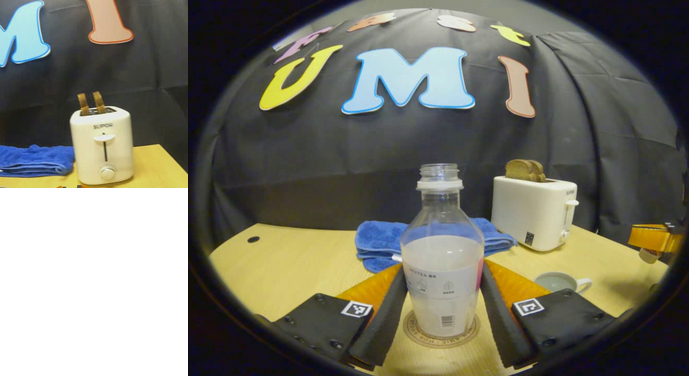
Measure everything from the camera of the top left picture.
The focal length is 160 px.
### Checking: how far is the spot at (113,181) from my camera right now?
27.3 centimeters

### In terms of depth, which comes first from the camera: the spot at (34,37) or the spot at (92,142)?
the spot at (92,142)

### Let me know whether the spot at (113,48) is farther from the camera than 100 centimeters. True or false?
false

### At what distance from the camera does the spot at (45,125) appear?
52.0 centimeters

